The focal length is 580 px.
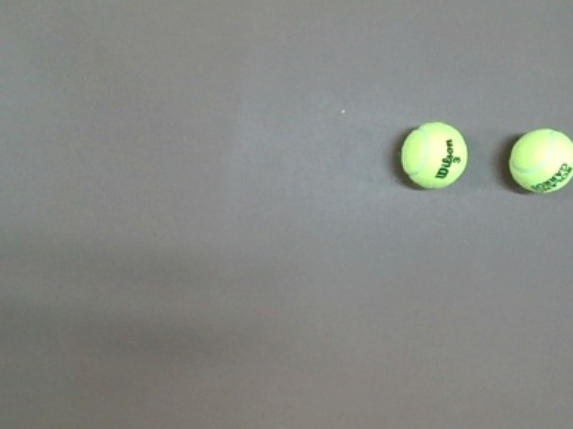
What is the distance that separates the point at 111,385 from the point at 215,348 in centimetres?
12.1

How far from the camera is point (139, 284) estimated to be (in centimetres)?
63.0

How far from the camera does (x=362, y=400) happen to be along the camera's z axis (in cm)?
63.8

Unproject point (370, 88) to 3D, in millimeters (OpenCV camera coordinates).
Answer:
(93, -137, 632)

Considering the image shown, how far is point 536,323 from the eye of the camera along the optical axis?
641mm

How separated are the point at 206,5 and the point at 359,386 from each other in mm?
449

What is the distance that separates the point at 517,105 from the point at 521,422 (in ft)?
1.206

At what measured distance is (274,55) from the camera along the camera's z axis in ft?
2.063

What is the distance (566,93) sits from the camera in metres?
0.637

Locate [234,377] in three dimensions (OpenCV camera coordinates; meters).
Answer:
(-0.058, 0.183, 0.634)

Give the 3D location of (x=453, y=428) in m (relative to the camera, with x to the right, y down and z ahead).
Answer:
(0.195, 0.249, 0.641)

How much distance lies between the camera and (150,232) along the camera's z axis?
62.9 centimetres

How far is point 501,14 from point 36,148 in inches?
20.60

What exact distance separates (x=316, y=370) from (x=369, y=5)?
0.406 metres

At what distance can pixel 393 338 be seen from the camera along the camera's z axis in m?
0.637

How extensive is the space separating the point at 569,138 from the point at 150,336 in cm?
52.1

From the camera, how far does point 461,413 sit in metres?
0.641

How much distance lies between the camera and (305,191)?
2.074 feet
